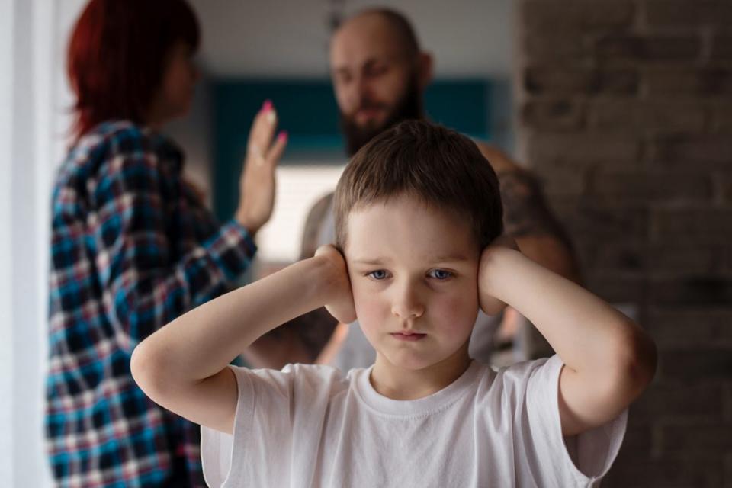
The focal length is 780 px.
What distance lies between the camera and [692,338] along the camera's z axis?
200 cm

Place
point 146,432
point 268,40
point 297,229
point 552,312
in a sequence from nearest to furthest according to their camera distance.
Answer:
point 552,312 < point 146,432 < point 268,40 < point 297,229

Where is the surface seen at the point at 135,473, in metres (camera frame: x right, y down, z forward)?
(-0.32, 0.32, 1.08)

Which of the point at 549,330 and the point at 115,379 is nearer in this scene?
the point at 549,330

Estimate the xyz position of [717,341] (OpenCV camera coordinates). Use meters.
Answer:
(0.91, 0.25, 2.00)

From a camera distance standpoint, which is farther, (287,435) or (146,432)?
(146,432)

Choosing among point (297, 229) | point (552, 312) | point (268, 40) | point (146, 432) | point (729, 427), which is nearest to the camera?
point (552, 312)

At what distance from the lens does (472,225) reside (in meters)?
0.72

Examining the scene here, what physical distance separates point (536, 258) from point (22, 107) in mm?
890

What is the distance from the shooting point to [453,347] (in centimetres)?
71

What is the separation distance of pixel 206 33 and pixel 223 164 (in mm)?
1106

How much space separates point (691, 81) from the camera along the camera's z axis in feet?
6.51

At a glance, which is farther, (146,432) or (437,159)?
(146,432)

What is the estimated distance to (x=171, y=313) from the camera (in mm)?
1052

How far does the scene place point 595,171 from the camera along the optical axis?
200 cm

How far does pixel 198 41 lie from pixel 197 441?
2.15 feet

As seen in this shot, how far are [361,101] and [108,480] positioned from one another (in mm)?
781

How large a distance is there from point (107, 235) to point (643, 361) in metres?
0.74

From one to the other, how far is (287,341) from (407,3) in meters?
2.78

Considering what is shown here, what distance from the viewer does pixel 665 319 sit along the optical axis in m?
2.00

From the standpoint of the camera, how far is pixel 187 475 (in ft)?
3.61

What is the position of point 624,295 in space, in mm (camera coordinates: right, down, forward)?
(668, 133, 2010)

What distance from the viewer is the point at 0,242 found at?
4.14 ft
